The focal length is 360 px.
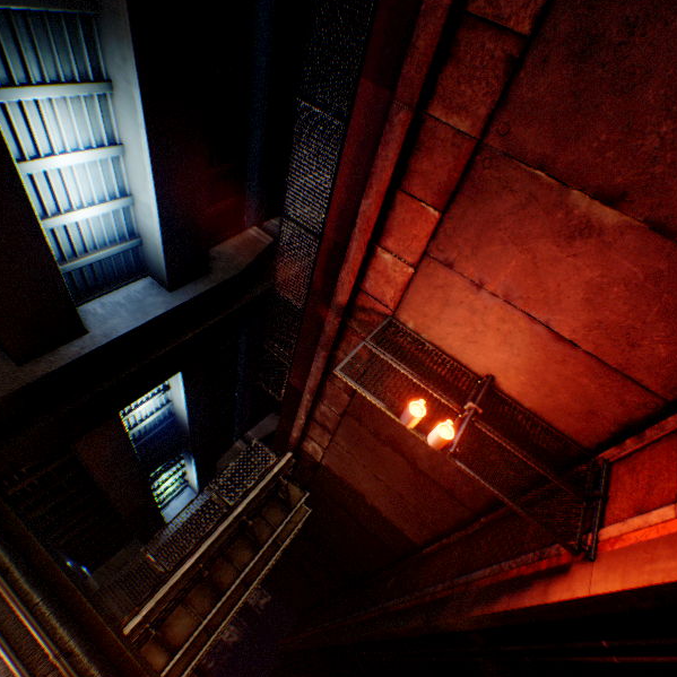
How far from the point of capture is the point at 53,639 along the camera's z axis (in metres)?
8.31

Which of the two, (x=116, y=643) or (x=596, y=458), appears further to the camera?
(x=116, y=643)

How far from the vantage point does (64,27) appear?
9014 millimetres

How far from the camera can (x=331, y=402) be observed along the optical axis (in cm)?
1130

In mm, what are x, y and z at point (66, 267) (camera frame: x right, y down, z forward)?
(-9156, -2399, 12390)

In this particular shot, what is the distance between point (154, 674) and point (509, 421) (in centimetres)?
1073

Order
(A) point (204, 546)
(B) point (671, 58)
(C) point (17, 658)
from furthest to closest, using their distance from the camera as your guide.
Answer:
(A) point (204, 546), (C) point (17, 658), (B) point (671, 58)

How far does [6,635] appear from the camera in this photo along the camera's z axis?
26.9 ft

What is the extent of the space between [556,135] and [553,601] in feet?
22.4

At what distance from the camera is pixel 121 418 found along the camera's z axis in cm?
1773

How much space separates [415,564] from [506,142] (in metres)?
13.4

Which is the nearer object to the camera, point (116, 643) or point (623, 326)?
point (623, 326)

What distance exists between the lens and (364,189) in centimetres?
696

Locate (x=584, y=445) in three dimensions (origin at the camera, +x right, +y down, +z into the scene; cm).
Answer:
(473, 206, 683)

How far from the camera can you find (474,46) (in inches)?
184

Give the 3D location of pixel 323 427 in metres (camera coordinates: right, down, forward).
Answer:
(-0.49, 3.06, 12.42)

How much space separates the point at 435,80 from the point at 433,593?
11.6 metres

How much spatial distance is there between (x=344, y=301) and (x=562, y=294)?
172 inches

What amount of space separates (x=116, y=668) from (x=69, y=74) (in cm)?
1506

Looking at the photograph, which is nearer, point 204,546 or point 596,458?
point 596,458

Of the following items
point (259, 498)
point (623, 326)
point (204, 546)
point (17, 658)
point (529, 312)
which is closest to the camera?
point (623, 326)

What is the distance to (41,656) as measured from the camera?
8.33m

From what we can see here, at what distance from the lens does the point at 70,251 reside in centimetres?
1259
